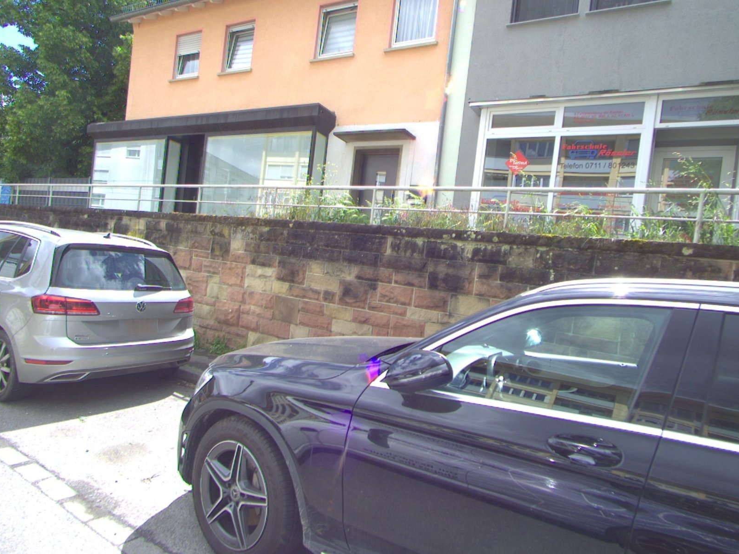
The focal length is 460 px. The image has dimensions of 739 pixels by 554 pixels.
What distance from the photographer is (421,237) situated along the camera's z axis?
475cm

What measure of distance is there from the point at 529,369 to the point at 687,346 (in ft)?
4.26

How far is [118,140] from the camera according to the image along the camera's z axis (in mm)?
13469

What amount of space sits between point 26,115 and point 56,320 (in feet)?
46.5

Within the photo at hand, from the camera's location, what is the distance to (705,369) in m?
1.44

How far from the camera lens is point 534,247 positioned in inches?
164

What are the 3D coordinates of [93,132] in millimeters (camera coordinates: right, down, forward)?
(-8318, -4185, 14080)

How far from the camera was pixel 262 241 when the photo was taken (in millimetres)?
6016

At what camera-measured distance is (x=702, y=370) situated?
1.40m

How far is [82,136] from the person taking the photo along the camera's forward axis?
16.9 meters

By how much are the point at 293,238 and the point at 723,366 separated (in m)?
4.79

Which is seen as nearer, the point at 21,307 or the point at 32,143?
the point at 21,307

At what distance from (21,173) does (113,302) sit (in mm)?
15807

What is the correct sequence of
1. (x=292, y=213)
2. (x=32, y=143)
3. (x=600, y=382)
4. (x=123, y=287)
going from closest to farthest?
1. (x=600, y=382)
2. (x=123, y=287)
3. (x=292, y=213)
4. (x=32, y=143)

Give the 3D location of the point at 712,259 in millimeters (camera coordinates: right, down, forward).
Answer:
(2647, -127, 3443)

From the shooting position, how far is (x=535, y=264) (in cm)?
416

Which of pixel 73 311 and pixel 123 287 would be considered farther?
pixel 123 287

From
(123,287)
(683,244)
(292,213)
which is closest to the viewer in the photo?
(683,244)

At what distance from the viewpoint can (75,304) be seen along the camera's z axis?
410 cm

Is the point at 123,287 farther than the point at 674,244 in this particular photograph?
Yes

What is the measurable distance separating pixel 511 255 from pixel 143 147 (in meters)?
12.1

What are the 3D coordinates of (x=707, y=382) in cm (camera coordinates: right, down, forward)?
(112, 34, 147)

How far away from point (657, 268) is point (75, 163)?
60.4 ft
